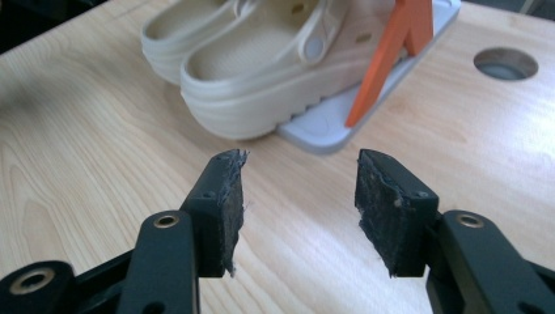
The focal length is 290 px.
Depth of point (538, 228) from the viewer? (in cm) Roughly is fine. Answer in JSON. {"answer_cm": 17}
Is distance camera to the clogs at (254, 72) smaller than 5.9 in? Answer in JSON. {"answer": false}
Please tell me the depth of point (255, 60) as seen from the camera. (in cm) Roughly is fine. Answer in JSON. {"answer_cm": 25}
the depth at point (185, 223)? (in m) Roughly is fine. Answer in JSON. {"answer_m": 0.07}
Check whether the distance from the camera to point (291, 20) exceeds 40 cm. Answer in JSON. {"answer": false}
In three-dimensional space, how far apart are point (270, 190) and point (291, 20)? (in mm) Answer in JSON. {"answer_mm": 164}
